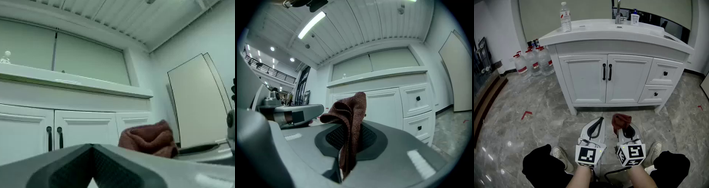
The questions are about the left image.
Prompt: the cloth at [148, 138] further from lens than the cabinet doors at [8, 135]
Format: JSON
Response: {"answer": false}

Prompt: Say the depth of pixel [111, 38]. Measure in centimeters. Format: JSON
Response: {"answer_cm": 258.9}

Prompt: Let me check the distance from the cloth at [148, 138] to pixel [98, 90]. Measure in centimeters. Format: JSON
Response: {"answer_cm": 43.9}

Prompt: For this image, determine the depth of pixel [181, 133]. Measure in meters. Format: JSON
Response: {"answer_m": 2.251}

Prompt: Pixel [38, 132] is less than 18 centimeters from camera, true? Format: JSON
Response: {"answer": false}

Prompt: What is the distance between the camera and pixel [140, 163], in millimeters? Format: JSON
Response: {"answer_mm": 76}

